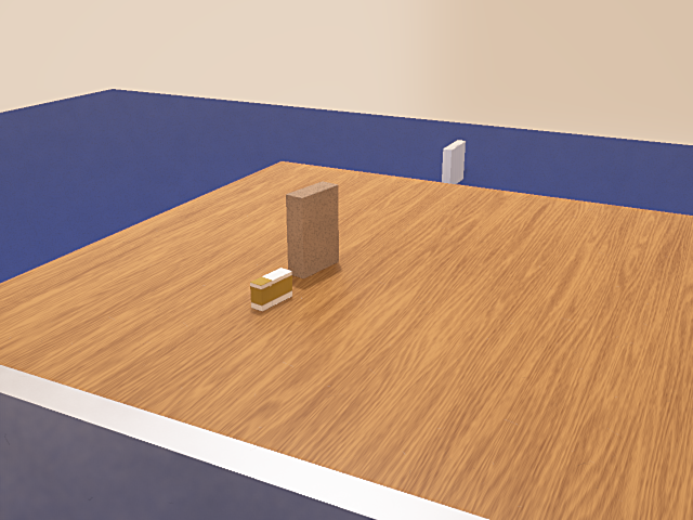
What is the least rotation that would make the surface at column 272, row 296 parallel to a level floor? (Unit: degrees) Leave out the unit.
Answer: 90
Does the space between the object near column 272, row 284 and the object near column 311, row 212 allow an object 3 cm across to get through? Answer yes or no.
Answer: Yes.
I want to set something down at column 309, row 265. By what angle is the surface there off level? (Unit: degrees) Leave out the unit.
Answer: 90
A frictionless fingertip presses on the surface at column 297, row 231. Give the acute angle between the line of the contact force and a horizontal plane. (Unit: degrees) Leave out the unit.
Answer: 0
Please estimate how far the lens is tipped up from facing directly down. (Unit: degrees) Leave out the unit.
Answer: 68
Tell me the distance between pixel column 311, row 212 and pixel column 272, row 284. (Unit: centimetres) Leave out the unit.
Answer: 13
